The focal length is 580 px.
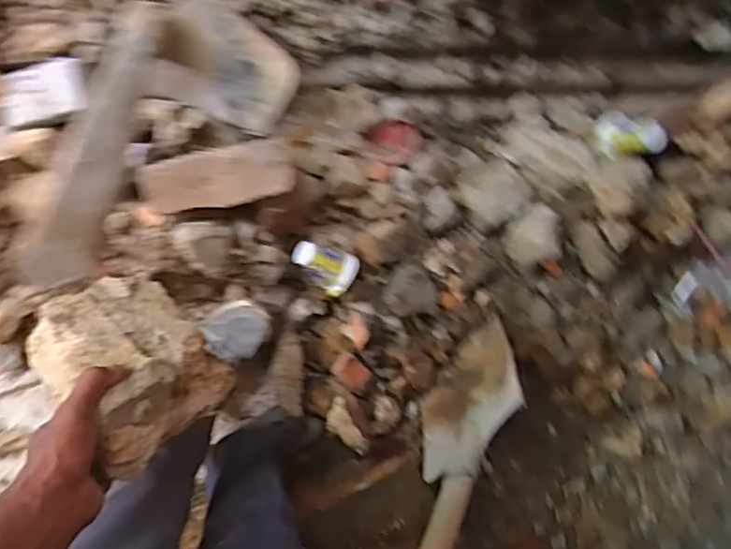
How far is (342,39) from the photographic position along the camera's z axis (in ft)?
2.83

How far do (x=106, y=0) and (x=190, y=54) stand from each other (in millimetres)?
129

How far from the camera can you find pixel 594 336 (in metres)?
1.02

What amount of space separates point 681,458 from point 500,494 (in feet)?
1.17

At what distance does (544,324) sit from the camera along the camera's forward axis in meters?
1.02

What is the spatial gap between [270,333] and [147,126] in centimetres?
43.3

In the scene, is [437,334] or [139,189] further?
[437,334]

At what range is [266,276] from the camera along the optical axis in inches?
38.53

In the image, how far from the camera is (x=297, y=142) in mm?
941

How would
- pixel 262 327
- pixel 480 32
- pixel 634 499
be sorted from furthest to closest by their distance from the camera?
pixel 634 499 → pixel 262 327 → pixel 480 32

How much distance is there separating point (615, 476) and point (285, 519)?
2.270 ft

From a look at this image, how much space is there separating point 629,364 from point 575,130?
431 mm

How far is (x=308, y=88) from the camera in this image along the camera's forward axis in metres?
0.91

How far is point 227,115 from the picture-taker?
89.8cm

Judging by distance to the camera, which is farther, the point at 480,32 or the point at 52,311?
the point at 480,32

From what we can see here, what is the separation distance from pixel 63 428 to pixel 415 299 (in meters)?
0.65

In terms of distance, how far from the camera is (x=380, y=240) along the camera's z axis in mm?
1006

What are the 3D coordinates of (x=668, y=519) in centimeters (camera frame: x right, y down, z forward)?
(60.0, 48.4, 115.6)

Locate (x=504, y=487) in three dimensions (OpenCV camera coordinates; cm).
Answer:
(27.7, 42.2, 115.9)

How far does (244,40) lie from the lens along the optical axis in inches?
32.64

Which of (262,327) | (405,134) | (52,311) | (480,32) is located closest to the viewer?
(52,311)

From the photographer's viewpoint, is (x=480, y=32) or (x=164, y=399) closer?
(x=164, y=399)

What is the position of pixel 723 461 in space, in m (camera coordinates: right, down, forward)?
(0.681, 0.355, 1.112)
